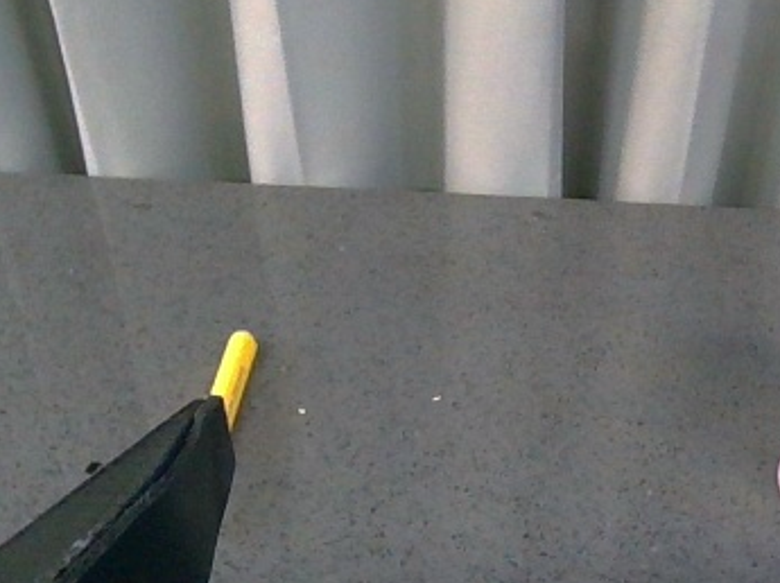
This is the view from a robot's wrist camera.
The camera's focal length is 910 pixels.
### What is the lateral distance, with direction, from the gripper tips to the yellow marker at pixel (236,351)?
151 mm left to line up with the yellow marker at pixel (236,351).

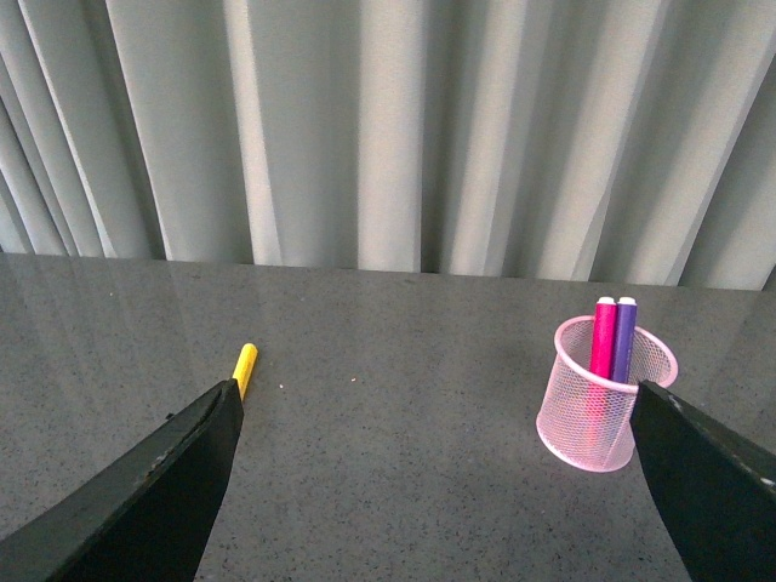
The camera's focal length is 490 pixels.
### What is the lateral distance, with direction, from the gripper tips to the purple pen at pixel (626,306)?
169 mm right to line up with the purple pen at pixel (626,306).

